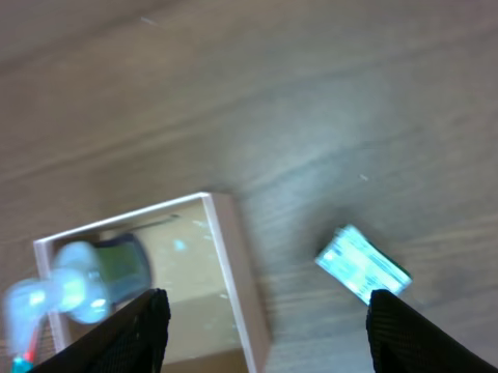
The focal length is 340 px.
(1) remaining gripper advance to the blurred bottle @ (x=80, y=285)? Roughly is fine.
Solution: Approx. 174 mm
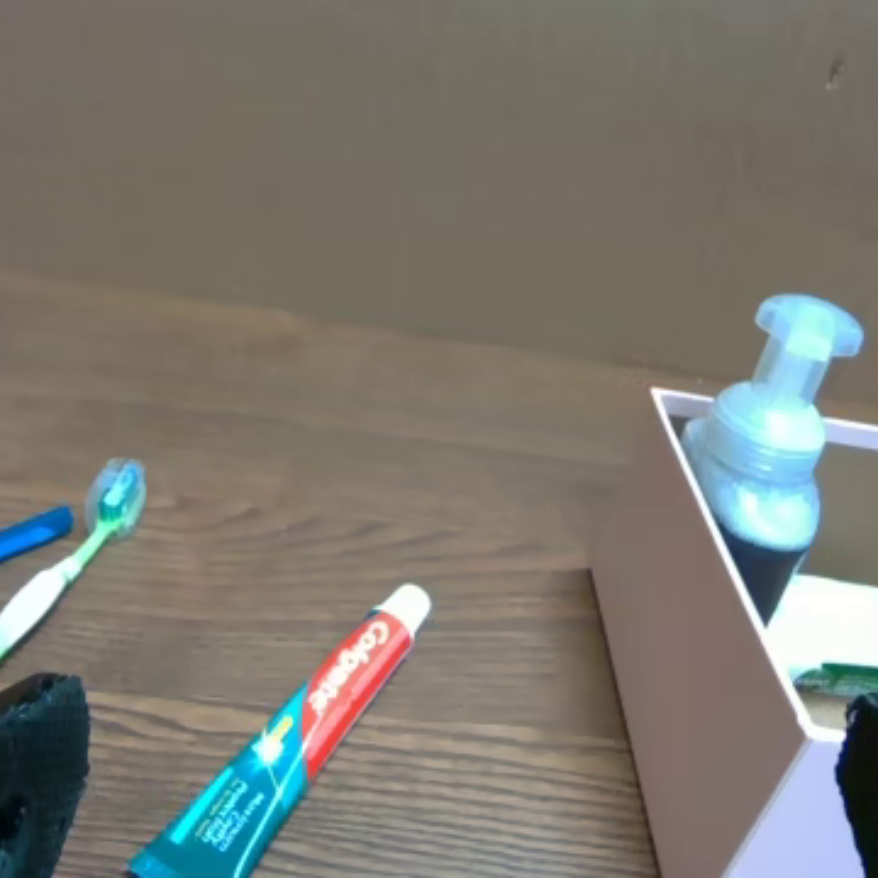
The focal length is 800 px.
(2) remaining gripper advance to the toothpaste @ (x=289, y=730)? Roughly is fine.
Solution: Approx. 127 mm
